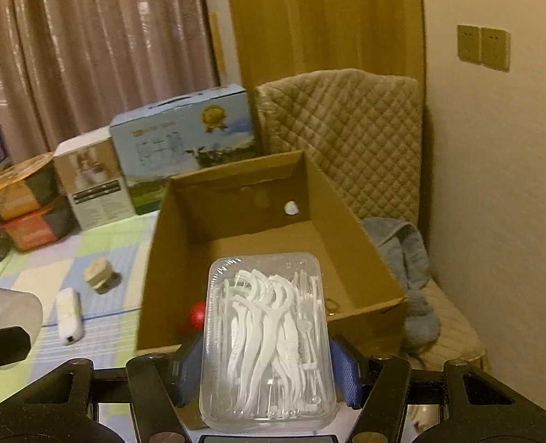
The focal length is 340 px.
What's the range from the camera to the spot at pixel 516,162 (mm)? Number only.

597

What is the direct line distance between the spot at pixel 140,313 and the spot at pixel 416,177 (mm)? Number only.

810

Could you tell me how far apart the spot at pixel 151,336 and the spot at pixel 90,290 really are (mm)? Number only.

306

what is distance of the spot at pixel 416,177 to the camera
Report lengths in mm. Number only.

874

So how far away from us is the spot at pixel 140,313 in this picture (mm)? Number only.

265

